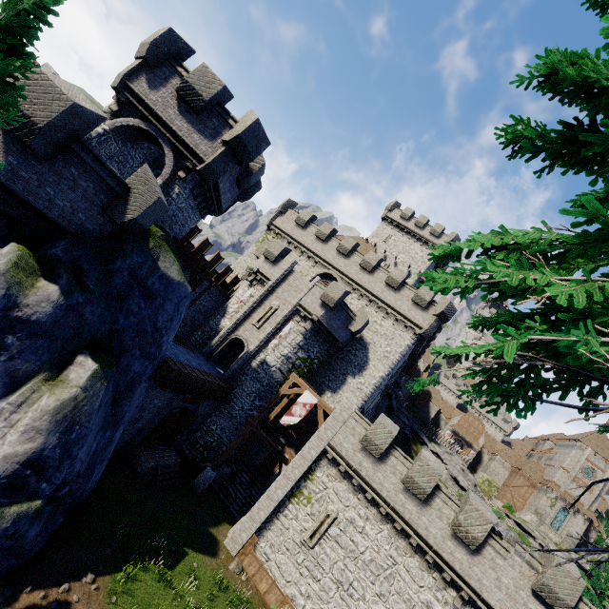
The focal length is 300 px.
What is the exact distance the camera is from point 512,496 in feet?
166

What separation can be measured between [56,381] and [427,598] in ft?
65.3

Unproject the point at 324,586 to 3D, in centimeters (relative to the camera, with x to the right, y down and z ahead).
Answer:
(106, 1532, 1653)

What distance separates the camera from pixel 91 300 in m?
10.6

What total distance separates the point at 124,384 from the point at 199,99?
12.9m

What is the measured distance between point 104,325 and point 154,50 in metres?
12.2

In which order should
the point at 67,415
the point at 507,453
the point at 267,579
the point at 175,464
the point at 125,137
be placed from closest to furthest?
the point at 67,415, the point at 125,137, the point at 267,579, the point at 175,464, the point at 507,453

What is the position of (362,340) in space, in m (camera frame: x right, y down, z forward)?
(5.21, 3.23, 27.56)

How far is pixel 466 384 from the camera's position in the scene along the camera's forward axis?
254 feet

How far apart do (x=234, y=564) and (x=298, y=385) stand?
437 inches

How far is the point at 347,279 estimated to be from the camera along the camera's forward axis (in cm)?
2989

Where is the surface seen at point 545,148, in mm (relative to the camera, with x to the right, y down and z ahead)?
(2596, -1675, 3277)

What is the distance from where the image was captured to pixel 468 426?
2293 inches

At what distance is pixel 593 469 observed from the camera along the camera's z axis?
47.8m

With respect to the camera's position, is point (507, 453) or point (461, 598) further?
point (507, 453)

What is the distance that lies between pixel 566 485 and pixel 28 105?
70.7 metres

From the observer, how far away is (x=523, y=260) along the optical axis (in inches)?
75.5

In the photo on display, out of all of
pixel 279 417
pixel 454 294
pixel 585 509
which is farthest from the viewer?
pixel 585 509

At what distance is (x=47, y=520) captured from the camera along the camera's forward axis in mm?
9680

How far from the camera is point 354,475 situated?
17938 millimetres

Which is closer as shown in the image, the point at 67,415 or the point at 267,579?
the point at 67,415

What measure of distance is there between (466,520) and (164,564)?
14748 millimetres

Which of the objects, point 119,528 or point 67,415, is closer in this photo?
point 67,415
